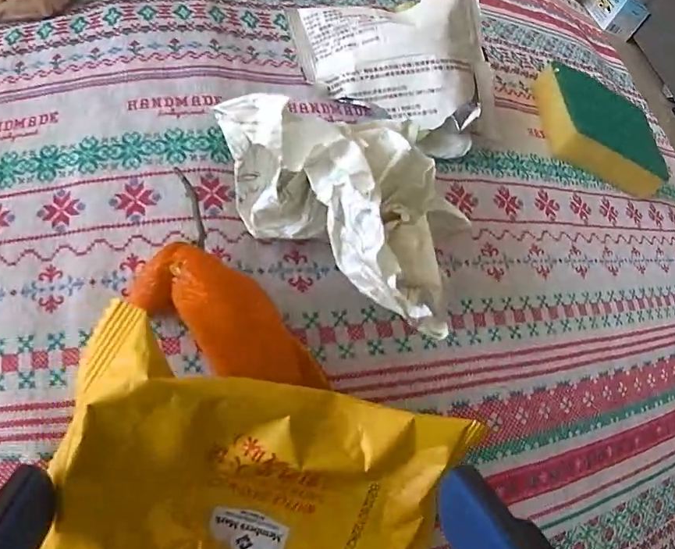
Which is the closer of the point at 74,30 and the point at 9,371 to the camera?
the point at 9,371

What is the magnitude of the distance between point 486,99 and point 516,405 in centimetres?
14.2

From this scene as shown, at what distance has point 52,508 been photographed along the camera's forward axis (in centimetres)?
8.7

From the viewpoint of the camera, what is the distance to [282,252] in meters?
0.177

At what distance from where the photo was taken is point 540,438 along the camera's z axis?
180 millimetres

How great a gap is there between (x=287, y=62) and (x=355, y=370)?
0.499ft

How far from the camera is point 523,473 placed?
0.562 feet

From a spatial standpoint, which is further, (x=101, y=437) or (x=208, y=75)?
(x=208, y=75)

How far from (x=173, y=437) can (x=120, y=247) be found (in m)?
0.083

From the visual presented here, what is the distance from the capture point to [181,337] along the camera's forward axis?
0.489 ft

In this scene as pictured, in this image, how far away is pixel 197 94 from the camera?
0.632ft

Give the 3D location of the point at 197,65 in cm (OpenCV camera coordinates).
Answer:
(-6.0, -9.7, 20.0)

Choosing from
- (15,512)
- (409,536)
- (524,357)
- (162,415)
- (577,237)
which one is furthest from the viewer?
(577,237)

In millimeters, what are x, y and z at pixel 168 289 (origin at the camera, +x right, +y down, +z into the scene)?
(-49, 4, 133)

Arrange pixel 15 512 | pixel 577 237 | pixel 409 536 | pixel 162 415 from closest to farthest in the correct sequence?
pixel 15 512 → pixel 162 415 → pixel 409 536 → pixel 577 237

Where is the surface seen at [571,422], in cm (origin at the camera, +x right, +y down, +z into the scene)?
(10.7, 6.1, 18.9)

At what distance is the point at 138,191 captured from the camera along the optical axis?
16.6 centimetres

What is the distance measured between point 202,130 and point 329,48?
75 millimetres

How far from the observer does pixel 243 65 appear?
0.210m

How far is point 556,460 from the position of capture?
17.9 cm

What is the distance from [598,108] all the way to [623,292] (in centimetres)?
10.7

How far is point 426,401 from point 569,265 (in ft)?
0.371

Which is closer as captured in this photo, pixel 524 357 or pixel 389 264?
pixel 389 264
